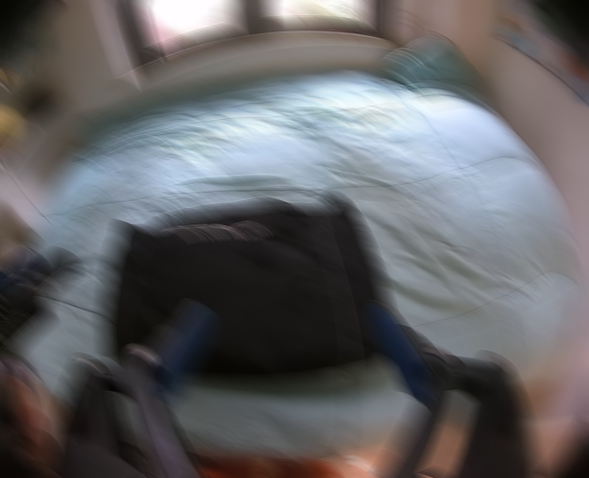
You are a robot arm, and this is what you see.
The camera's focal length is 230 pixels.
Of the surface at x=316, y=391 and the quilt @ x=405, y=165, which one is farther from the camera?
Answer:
The quilt @ x=405, y=165.
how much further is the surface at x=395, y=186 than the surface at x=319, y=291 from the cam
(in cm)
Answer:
18.3 cm.
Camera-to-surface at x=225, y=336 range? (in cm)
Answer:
32.5 cm.
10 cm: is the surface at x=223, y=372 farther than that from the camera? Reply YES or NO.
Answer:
YES.
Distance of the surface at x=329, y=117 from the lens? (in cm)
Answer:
69.9 cm.
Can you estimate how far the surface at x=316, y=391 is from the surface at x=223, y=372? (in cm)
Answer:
15.2 cm.
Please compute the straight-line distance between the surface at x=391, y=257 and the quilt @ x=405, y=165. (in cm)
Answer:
30.1 cm.
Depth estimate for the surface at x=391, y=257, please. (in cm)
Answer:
44.4 cm.
